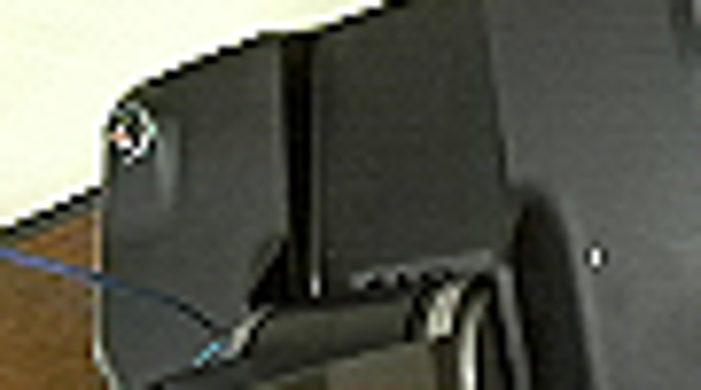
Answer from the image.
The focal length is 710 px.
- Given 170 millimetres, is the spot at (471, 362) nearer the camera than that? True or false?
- false
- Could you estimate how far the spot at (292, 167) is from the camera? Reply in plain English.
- Estimated at 588 millimetres.
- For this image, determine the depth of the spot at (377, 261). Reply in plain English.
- Roughly 551 millimetres.
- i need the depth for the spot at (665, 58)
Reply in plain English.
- 414 millimetres or so.
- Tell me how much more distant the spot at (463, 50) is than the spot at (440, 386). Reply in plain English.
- The spot at (463, 50) is 159 millimetres farther back.
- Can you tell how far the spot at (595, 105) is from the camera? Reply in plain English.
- Maybe 434 millimetres.
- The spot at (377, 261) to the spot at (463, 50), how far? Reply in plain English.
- Straight line: 177 millimetres.
